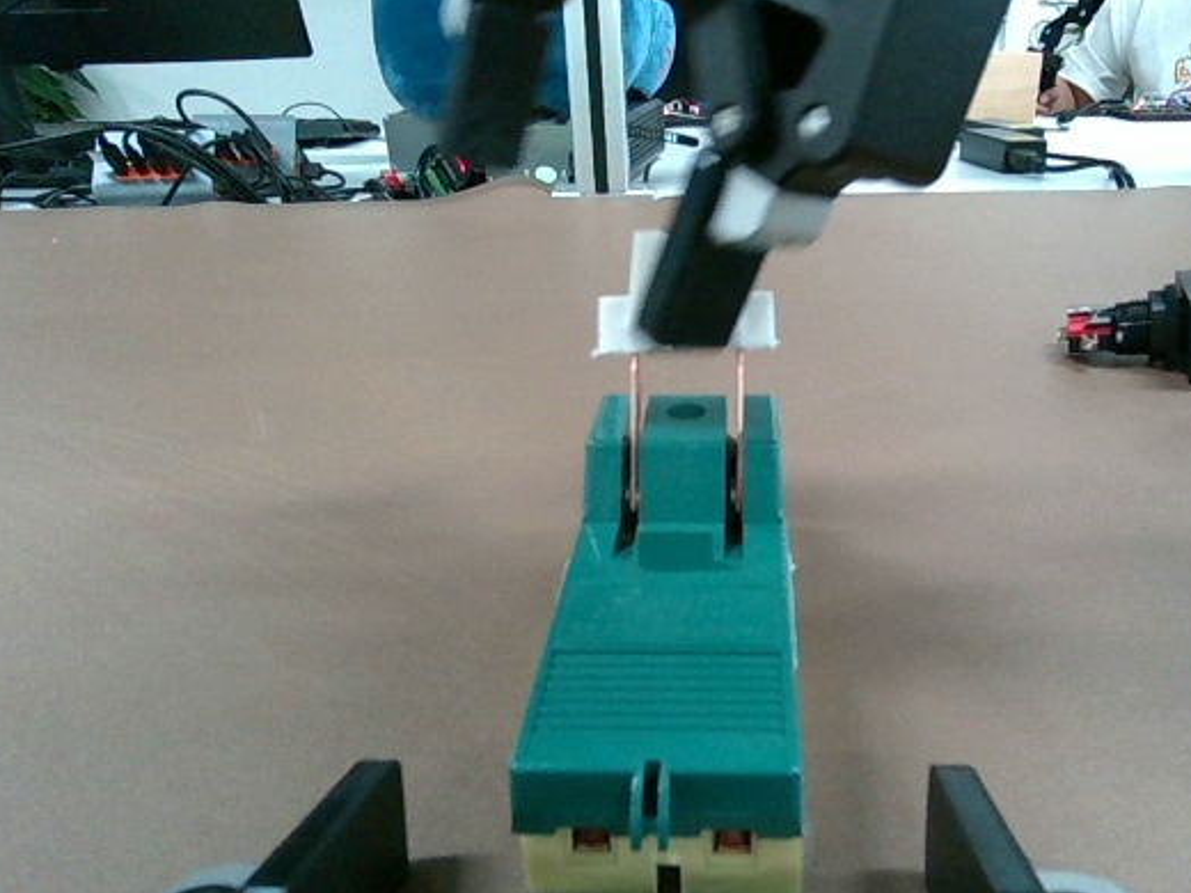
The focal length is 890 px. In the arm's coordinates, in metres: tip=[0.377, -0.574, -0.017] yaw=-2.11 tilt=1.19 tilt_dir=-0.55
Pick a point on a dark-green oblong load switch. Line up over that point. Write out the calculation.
Dark-green oblong load switch: pixel (660, 676)
Spot straight below the gripper: (663, 817)
Error right in the picture ≈ 0.001 m
Error up in the picture ≈ -0.004 m
Picture right, in the arm's axes = (cos(yaw), sin(yaw)) = (cos(-2.11), sin(-2.11)) = (-0.513, -0.858)
Picture up, in the arm's axes = (-sin(yaw), cos(yaw)) = (0.858, -0.513)
Move = error right × picture right + error up × picture up = 0.001 × (-0.513, -0.858) + (-0.004) × (0.858, -0.513) = (-0.004, 0.001) m
Target = tip + move = (0.377, -0.574) + (-0.004, 0.001) = (0.373, -0.573) m
Length of the move = √((-0.004)² + 0.001²) = 0.004 m
Lined up to begin with (within 0.02 m)? 0.004 < 0.02, so yes
